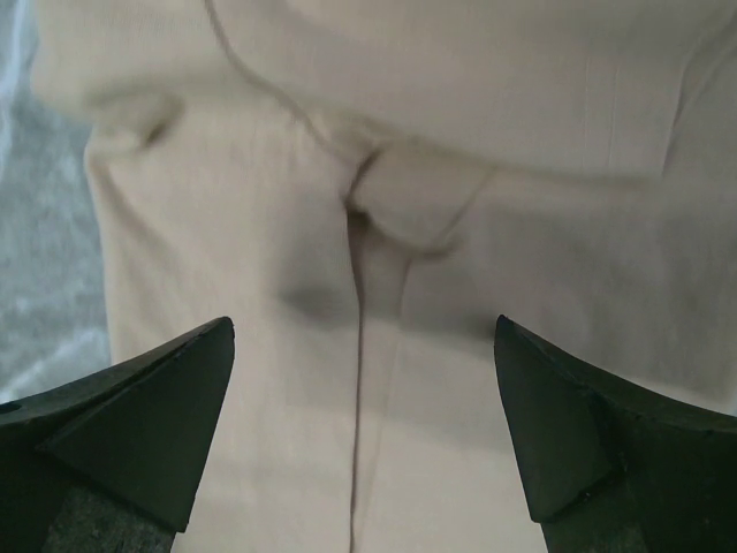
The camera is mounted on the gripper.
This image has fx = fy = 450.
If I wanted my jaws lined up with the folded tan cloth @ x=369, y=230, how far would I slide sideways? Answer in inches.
0.1 to the right
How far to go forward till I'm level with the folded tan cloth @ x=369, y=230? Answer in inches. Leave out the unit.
1.1
